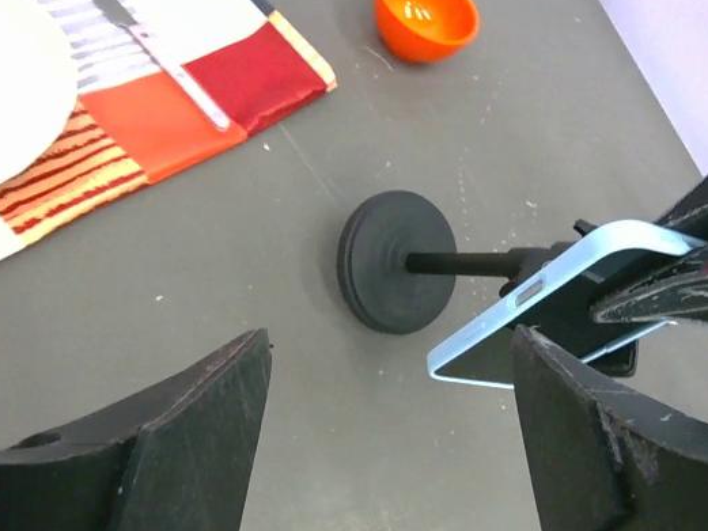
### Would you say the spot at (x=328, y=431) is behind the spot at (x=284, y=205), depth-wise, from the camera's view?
no

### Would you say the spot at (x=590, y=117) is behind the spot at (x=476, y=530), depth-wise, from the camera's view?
yes

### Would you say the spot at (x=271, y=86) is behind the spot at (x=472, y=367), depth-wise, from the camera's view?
yes

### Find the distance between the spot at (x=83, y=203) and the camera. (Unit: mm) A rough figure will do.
368

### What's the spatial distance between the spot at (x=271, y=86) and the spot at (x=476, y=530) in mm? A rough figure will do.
396

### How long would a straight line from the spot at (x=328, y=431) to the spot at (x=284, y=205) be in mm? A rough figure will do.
182

